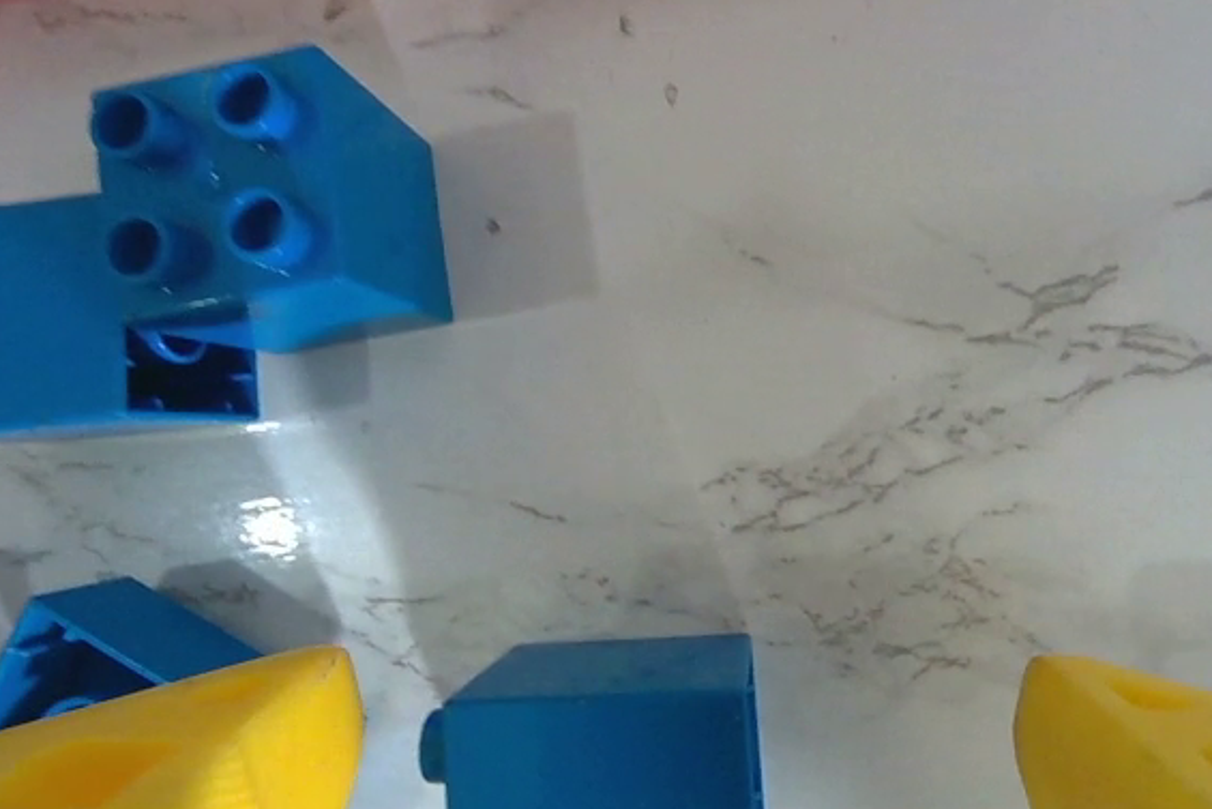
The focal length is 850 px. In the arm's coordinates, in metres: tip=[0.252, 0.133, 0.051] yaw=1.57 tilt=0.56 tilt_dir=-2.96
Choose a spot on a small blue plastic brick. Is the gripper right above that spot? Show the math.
Small blue plastic brick: pixel (271, 215)
Going straight down, the gripper lands at: (699, 674)
Gap right in the image ≈ -0.052 m
Gap up in the image ≈ 0.056 m
Image right, in the arm's axes = (cos(yaw), sin(yaw)) = (cos(1.57), sin(1.57)) = (0.001, 1.000)
Image up, in the arm's axes = (-sin(yaw), cos(yaw)) = (-1.000, 0.001)
Move = gap right · image right + gap up · image up = -0.052 · (0.001, 1.000) + 0.056 · (-1.000, 0.001) = (-0.056, -0.052) m
Goal = tip + move = (0.252, 0.133) + (-0.056, -0.052) = (0.196, 0.081) m
Distance to move = √((-0.056)² + (-0.052)²) = 0.076 m
Lined up (within 0.02 m)? 0.076 ≥ 0.02, so no
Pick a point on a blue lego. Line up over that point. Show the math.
Blue lego: pixel (601, 760)
Going straight down, the gripper lands at: (699, 674)
Gap right in the image ≈ -0.011 m
Gap up in the image ≈ -0.010 m
Image right, in the arm's axes = (cos(yaw), sin(yaw)) = (cos(1.57), sin(1.57)) = (0.001, 1.000)
Image up, in the arm's axes = (-sin(yaw), cos(yaw)) = (-1.000, 0.001)
Move = gap right · image right + gap up · image up = -0.011 · (0.001, 1.000) + (-0.010) · (-1.000, 0.001) = (0.010, -0.011) m
Goal = tip + move = (0.252, 0.133) + (0.010, -0.011) = (0.262, 0.122) m
Distance to move = √(0.010² + (-0.011)²) = 0.015 m
Lined up already (within 0.02 m)? 0.015 < 0.02, so yes
